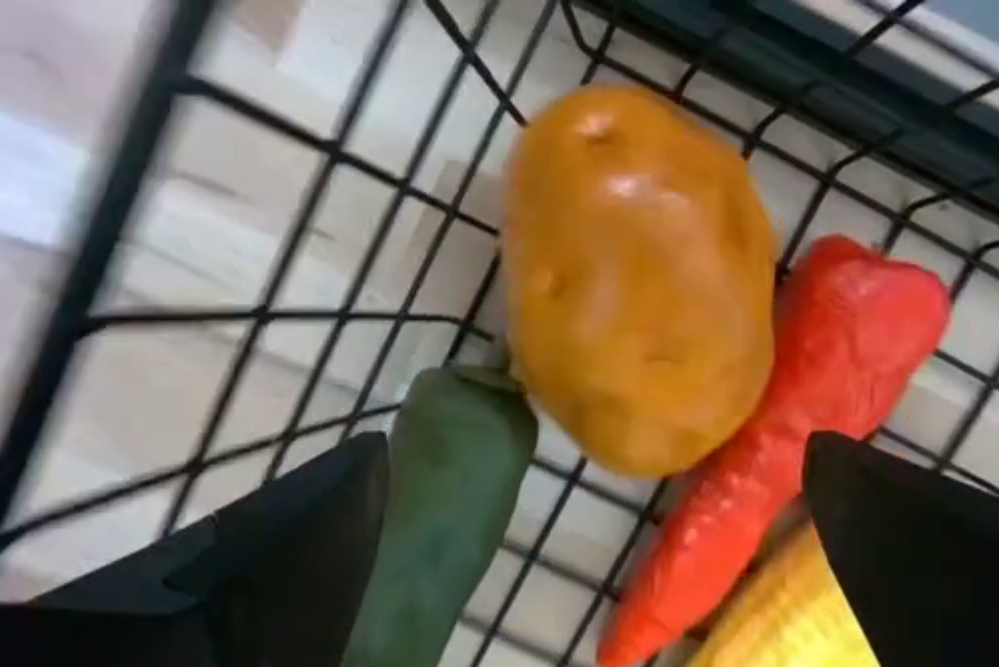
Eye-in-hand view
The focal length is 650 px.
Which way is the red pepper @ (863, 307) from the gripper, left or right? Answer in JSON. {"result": "right"}
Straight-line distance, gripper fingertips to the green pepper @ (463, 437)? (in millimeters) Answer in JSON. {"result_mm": 66}
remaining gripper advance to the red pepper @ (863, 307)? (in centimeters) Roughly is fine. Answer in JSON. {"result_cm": 6}
